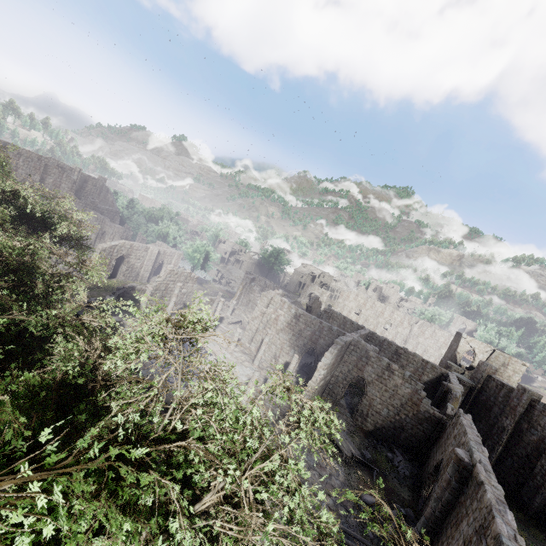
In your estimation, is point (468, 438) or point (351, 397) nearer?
point (468, 438)

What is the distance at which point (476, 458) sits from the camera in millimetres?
12742

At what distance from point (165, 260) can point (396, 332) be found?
56087mm

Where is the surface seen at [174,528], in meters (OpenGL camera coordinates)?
(-1.02, -2.65, -2.84)

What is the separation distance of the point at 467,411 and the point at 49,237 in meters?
40.1

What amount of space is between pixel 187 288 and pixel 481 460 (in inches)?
1191

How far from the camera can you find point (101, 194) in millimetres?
58031

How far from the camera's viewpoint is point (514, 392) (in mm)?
25359

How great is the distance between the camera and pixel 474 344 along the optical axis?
39844 mm

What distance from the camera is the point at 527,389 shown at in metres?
24.5

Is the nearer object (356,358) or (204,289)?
(356,358)

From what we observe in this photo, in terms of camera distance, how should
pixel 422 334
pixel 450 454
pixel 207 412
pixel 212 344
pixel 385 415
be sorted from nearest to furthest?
pixel 207 412, pixel 450 454, pixel 385 415, pixel 212 344, pixel 422 334

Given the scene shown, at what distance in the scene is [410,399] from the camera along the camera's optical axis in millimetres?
23109

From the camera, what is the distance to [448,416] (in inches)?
843

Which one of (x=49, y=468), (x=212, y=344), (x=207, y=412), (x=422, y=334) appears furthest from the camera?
(x=422, y=334)

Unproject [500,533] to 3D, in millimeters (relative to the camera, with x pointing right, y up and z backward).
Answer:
(7105, -8145, -8531)

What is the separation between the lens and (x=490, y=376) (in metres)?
28.8

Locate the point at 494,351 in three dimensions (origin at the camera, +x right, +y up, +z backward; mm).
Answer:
(28028, -9883, -34562)

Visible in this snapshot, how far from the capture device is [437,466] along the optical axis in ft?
58.5

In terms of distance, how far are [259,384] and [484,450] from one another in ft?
52.9

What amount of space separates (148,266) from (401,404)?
37.6 meters

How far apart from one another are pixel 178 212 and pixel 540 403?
6848 cm

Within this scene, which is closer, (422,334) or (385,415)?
(385,415)
